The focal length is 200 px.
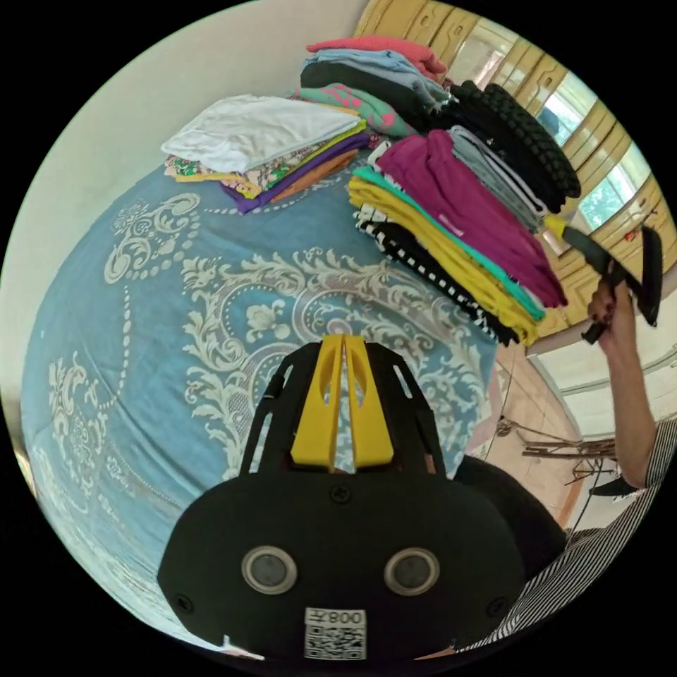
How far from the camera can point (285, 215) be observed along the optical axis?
0.382 meters

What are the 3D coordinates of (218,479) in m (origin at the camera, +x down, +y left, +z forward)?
(0.204, 0.186, 0.227)

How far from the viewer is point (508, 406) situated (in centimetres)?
127.9

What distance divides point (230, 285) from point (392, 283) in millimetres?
307

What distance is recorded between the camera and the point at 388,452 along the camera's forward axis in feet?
0.209

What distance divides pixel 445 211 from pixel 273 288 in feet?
1.068

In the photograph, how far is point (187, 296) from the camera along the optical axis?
29.4 centimetres

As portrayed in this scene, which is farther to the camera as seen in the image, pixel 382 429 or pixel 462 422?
pixel 462 422

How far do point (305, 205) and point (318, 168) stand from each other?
117 mm

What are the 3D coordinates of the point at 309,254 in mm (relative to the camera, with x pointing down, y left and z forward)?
(-178, 62, 362)

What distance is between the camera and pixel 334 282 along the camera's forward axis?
1.156ft

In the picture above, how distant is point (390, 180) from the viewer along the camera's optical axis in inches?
10.60

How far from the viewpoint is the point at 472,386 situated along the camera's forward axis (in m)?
0.337

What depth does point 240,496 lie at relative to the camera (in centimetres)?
4.4

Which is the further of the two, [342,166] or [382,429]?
[342,166]

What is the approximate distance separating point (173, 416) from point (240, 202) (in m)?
0.454

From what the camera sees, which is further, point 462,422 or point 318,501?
point 462,422
